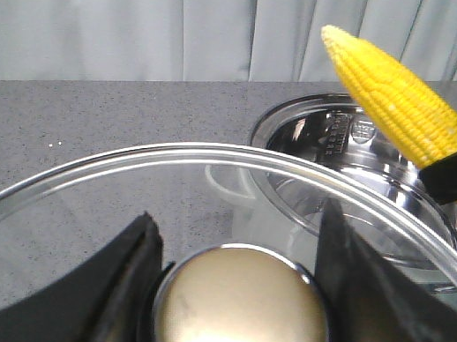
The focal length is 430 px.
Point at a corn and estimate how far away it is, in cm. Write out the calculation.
Location: (413, 117)
Endpoints: (324, 27), (451, 154)
Size in the image = sqrt((451 - 324)**2 + (154 - 27)**2) = 180 px
True size ~ 14.2 cm
Distance from the camera = focal length * true size / size in the image = 430 * 14.2 / 180 = 33.9 cm
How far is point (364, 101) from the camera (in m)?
0.35
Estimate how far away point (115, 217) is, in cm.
48.2
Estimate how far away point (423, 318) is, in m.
0.07
